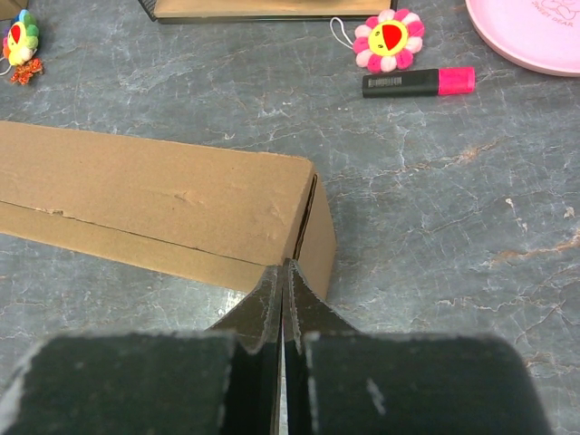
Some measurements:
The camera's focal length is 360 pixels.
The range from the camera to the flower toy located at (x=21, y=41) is 45.8 cm.
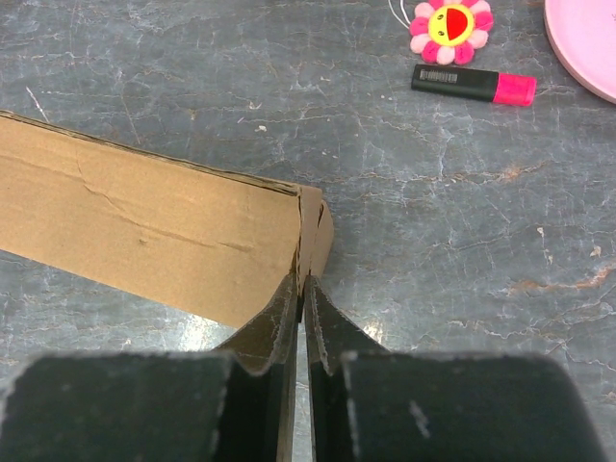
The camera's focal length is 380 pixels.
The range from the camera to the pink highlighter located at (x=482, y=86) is 32.9 cm.
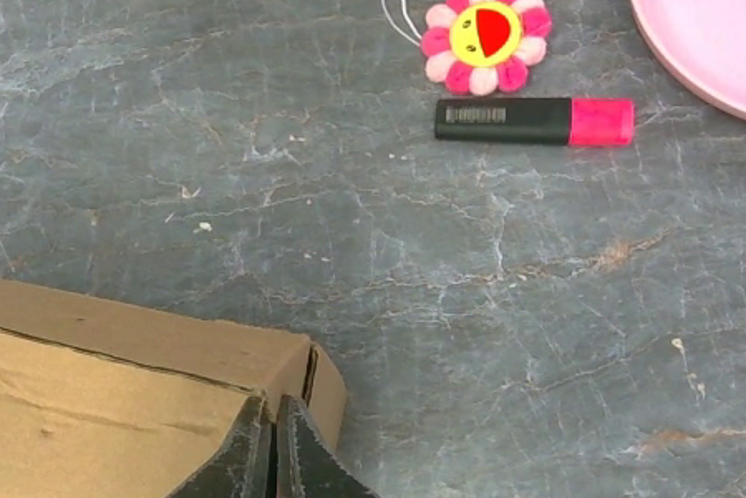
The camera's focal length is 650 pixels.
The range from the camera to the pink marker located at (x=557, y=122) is 35.3 cm.
